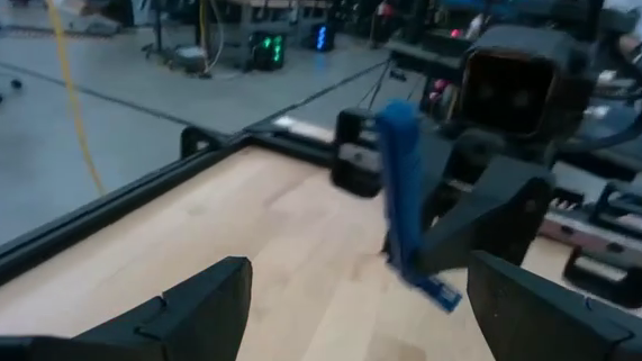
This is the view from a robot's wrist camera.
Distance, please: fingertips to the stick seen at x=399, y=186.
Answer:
1.2 in away.
